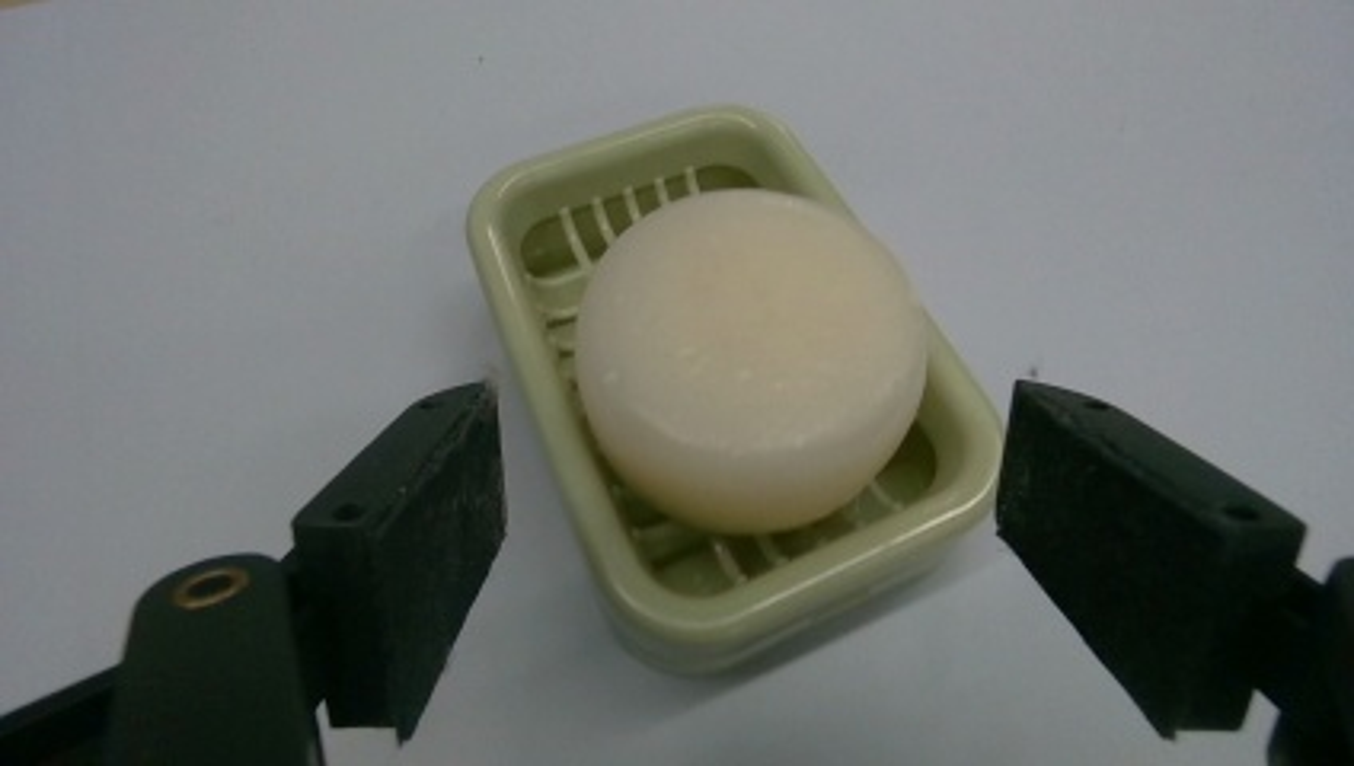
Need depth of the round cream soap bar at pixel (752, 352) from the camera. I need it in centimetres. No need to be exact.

The depth is 13 centimetres.

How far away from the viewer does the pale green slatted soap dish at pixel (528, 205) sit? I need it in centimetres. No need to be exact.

About 17 centimetres.

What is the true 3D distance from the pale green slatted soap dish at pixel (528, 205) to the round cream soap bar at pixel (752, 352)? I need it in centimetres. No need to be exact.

Estimated: 8 centimetres.

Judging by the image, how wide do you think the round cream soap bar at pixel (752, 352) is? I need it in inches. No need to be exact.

Something like 3 inches.

